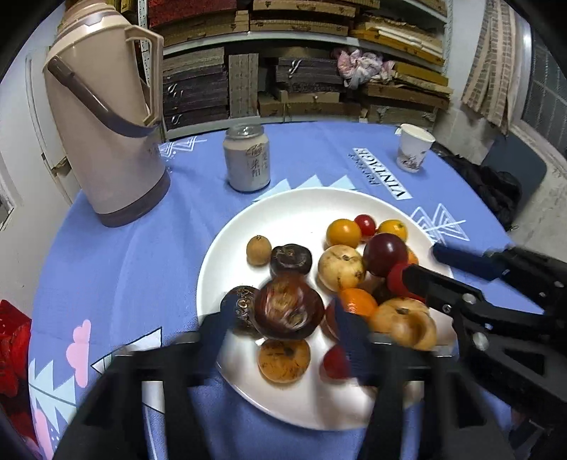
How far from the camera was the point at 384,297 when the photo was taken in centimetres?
16.2

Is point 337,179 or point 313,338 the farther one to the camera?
point 337,179

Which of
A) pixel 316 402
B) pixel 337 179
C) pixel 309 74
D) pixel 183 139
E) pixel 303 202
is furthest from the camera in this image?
pixel 309 74

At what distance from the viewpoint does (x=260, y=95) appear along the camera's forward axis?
121.5 centimetres

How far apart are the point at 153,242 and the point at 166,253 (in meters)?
0.033

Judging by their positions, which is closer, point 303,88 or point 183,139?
point 183,139

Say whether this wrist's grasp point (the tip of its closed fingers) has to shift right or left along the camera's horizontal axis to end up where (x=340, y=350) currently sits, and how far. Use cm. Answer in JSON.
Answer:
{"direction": "right", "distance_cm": 4.1}

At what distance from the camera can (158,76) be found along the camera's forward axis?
0.197 m

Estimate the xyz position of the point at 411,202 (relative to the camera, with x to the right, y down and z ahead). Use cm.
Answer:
(21.0, -6.4, 31.2)

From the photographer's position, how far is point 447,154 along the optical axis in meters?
1.100

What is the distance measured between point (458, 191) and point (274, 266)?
41.8cm

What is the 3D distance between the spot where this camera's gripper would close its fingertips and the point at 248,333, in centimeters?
7.1

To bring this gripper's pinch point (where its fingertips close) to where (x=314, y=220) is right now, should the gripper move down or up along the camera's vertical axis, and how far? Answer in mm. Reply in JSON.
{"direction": "up", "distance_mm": 60}

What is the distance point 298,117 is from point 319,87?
228 millimetres

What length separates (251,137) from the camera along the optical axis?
26.0cm

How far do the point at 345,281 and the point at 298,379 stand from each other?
0.092 m

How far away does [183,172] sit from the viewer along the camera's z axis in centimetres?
35.5

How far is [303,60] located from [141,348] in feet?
4.384

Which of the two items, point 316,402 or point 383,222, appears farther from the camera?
point 383,222

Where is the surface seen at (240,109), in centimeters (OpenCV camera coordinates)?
(-25.1, -76.0, 107.3)

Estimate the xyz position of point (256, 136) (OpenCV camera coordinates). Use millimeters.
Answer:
(-37, -138, 262)

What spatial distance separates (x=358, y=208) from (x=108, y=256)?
0.352m

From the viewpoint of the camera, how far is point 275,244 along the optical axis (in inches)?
9.54

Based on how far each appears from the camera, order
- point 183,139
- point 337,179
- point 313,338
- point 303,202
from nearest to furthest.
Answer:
point 313,338, point 303,202, point 337,179, point 183,139

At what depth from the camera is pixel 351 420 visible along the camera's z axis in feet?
0.368

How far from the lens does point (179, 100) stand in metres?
0.923

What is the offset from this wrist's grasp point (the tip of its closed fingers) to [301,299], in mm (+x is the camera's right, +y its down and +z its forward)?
(9, -5, -22)
